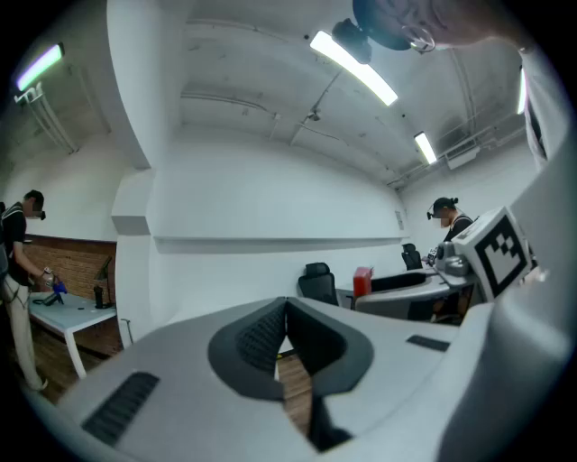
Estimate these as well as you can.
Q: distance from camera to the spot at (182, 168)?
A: 1.22 m
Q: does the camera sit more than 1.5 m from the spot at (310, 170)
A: yes
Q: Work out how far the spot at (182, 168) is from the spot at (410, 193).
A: 5.70 m
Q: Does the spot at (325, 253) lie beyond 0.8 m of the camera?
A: yes
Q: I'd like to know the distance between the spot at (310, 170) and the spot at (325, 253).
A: 1.34 m
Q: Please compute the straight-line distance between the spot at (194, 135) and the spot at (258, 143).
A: 0.90 m
